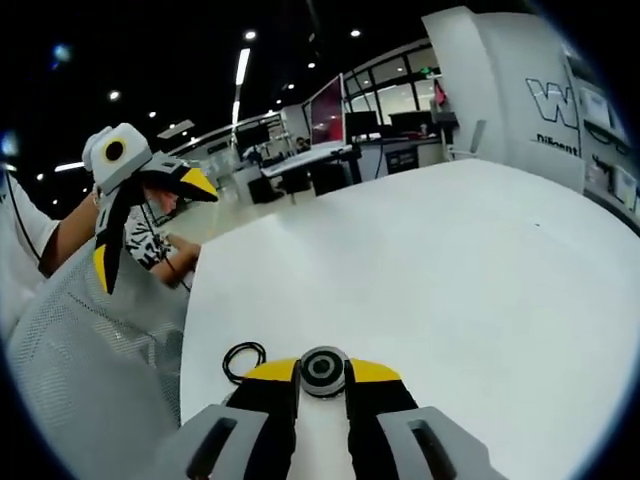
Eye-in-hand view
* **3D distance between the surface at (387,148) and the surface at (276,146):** 8.7 feet.
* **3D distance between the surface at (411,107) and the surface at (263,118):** 9.7 feet.
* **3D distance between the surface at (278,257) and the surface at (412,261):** 0.7 feet.
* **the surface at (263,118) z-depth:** 12.1 feet.
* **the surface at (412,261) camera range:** 0.8 feet.
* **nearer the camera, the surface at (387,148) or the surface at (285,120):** The surface at (387,148).
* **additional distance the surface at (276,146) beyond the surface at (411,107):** 4.2 feet.
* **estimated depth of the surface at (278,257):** 1.1 feet.
